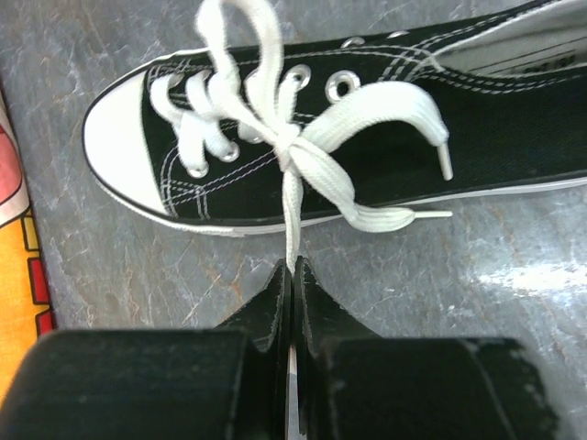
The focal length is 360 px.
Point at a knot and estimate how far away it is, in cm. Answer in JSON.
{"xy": [288, 133], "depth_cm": 11.9}
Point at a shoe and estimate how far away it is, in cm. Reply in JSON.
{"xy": [213, 139], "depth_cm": 14.5}
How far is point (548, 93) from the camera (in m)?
0.11
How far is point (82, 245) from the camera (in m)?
0.26
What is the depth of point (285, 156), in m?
0.12
